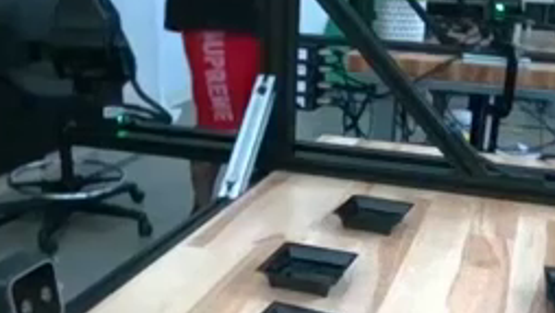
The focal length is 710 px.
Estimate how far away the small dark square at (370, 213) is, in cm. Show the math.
Physical size ≈ 6.4 cm
Endpoints: (337, 209), (400, 218)
Apparent size = sqrt((400 - 337)^2 + (218 - 209)^2) = 64 px
Distance = focal length * physical size / apparent size = 710 * 6.4 / 64 = 71.0 cm
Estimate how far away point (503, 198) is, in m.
0.776
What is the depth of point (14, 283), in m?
0.416
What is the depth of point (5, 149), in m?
3.506
